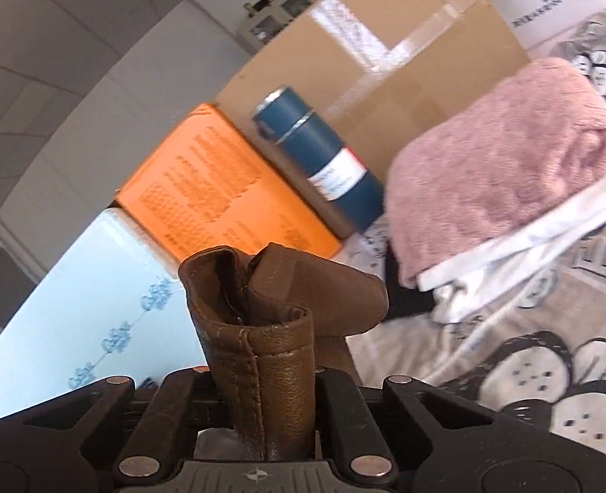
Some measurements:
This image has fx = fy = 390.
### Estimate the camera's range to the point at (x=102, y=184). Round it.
373 centimetres.

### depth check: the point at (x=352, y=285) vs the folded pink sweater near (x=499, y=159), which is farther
The folded pink sweater near (x=499, y=159).

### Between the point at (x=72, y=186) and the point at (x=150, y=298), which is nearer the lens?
The point at (x=150, y=298).

